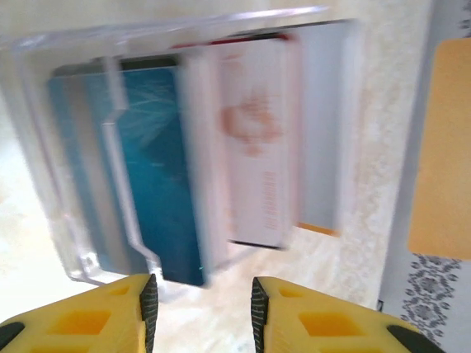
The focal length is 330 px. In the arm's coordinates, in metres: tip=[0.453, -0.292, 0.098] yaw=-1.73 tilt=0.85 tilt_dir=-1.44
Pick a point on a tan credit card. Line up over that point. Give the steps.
Tan credit card: at (441, 219)
Where the gripper would land: (84, 224)
Gap right in the picture ~ 0.091 m
Gap up in the picture ~ 0.007 m
Picture right, in the arm's axes = (cos(yaw), sin(yaw)) = (cos(-1.73), sin(-1.73)) = (-0.159, -0.987)
Picture up, in the arm's axes = (-sin(yaw), cos(yaw)) = (0.987, -0.159)
Move = gap right * picture right + gap up * picture up = 0.091 * (-0.159, -0.987) + 0.007 * (0.987, -0.159) = (-0.008, -0.091) m
Goal = tip + move = (0.453, -0.292) + (-0.008, -0.091) = (0.445, -0.383) m
Distance to move = sqrt((-0.008)**2 + (-0.091)**2) = 0.091 m
Lined up already (within 0.02 m)? 0.091 >= 0.02, so no
